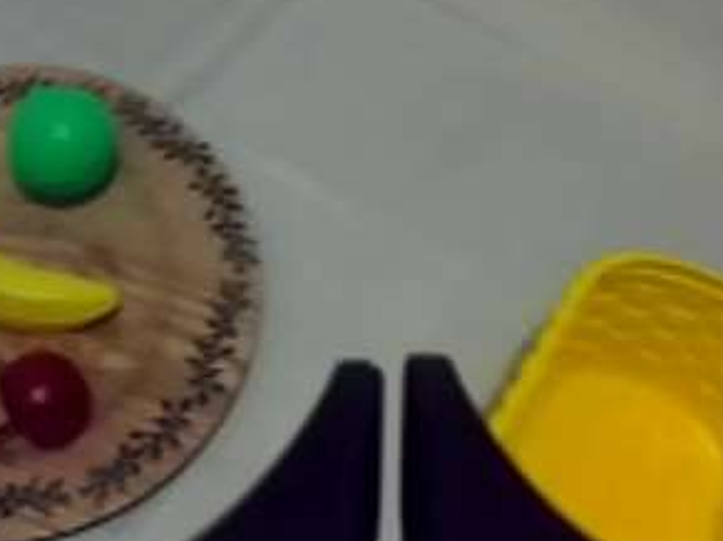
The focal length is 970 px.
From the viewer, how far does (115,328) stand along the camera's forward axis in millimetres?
511

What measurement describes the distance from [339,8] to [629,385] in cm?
32.5

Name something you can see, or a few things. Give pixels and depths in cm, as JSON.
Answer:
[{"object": "basket", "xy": [689, 465], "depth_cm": 52.1}, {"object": "board", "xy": [167, 366], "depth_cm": 49.9}]

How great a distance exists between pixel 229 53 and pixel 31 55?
0.438ft

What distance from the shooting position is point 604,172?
0.62 meters

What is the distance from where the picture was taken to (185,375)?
497mm

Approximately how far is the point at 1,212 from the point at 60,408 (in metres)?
0.15

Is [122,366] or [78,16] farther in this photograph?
[78,16]

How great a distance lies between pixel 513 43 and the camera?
2.182 feet

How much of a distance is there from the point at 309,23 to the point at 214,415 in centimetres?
29.5

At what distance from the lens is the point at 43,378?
45.0cm

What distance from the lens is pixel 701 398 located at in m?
0.53

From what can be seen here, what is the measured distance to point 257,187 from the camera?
0.57 m

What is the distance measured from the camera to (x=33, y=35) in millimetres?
606

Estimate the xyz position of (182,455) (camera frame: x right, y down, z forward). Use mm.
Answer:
(-90, 93, 473)

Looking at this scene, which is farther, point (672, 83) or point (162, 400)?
point (672, 83)

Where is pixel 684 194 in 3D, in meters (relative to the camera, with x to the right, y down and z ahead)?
(0.216, -0.050, 0.622)

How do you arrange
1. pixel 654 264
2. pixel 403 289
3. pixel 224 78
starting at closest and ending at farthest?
pixel 654 264
pixel 403 289
pixel 224 78
